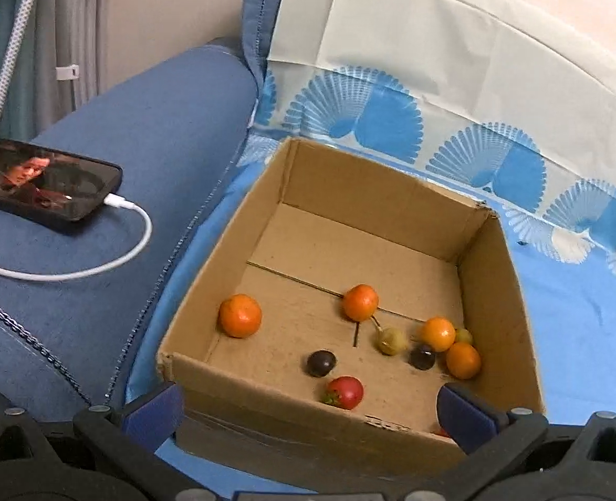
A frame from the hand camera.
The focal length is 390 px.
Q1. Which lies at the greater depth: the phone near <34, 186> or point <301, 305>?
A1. point <301, 305>

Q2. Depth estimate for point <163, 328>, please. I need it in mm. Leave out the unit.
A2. 360

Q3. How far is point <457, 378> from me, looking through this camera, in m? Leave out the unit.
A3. 0.372

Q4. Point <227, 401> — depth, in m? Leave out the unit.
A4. 0.228

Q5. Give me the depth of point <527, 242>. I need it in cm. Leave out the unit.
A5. 67.0

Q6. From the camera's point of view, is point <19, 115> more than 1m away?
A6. No

